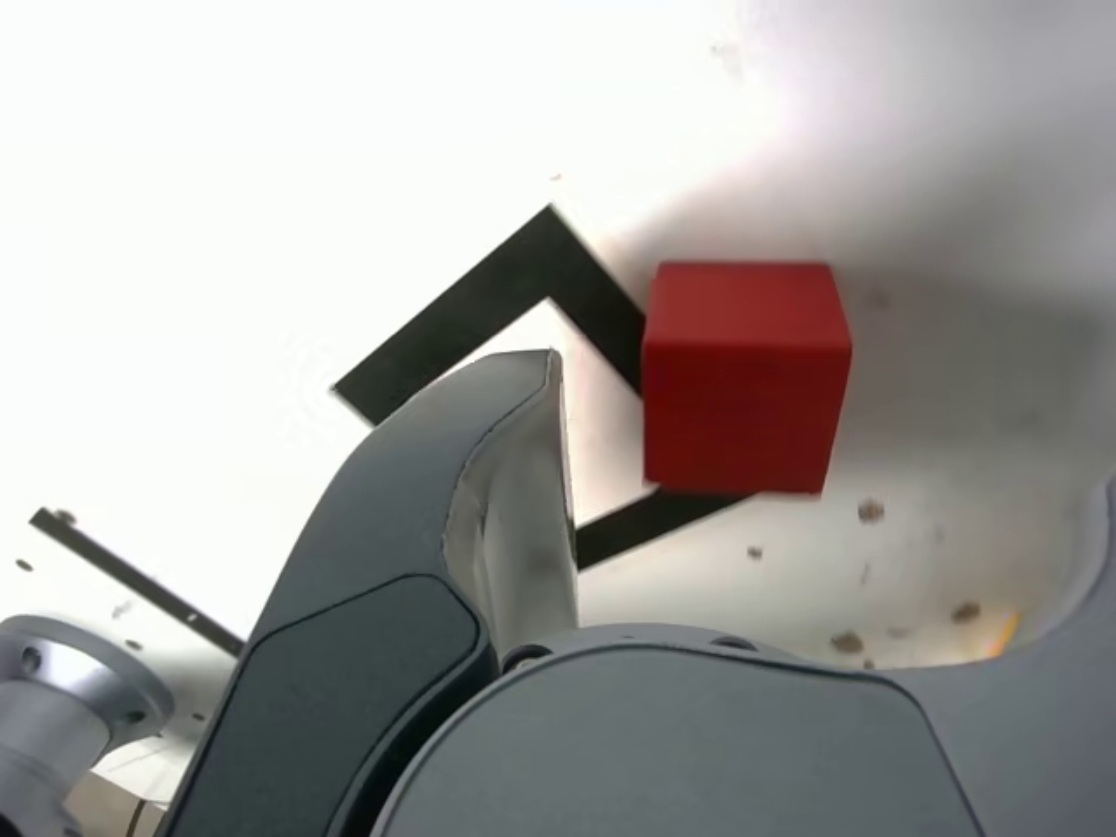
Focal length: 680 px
Right or left? Which way must the narrow black strip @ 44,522 be moved for it to appear horizontally centred in the photo? Answer: Right.
Given a maximum jaw aperture of 0.065 m, is the red cube @ 745,340 narrow enough to be grasped between the jaws? True or false? Answer: True.
Compared with the narrow black strip, is the red cube @ 745,340 on the right or the left in the picture? Answer: Right.
To put the narrow black strip at the red cube @ 745,340, which way in the frame must it move? Answer with up or down. Answer: Up.
The red cube @ 745,340 is fixed. To meet it, should the narrow black strip go farther from the camera or closer to the camera? Reply with one of those two words. Answer: Closer.
